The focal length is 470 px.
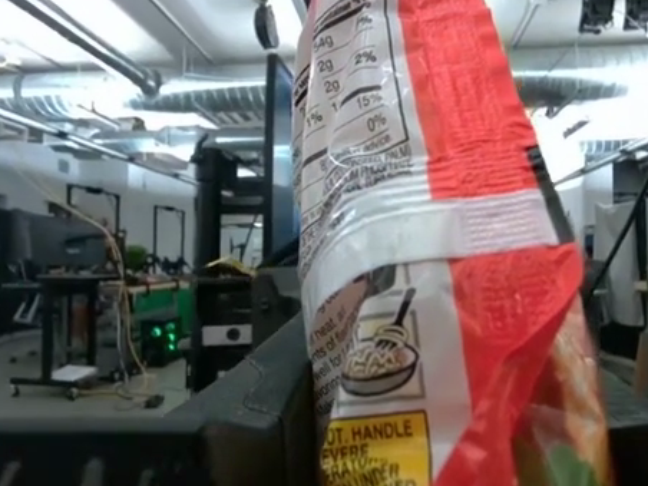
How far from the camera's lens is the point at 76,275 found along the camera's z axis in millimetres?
4051

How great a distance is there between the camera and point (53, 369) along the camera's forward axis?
4201 millimetres

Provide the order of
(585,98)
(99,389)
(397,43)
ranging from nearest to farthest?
(397,43) → (99,389) → (585,98)

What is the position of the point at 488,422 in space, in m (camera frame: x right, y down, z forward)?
(0.021, 0.023, 0.059)

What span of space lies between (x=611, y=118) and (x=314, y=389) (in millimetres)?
6045

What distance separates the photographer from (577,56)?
4.458 meters

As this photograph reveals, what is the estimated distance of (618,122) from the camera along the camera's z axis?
199.31 inches

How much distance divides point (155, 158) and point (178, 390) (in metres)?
2.853

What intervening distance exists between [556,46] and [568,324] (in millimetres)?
5365

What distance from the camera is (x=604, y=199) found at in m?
5.614

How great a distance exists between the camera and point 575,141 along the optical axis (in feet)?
17.867

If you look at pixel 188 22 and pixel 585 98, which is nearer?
pixel 188 22

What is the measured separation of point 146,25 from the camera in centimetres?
429.6

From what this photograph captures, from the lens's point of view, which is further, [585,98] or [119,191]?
[119,191]

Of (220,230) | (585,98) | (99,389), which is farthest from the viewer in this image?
(585,98)

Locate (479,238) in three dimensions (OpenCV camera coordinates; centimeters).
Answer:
(2.3, -0.1, 6.7)

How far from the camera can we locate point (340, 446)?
64mm

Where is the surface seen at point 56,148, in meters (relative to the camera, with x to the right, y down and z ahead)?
(-3.056, -1.084, 5.474)

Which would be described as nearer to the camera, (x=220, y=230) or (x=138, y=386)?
(x=220, y=230)

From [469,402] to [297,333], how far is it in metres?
0.037

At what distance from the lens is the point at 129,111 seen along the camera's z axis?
206.52 inches

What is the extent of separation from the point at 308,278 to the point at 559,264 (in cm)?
4.0

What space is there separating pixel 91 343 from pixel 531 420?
16.182 ft
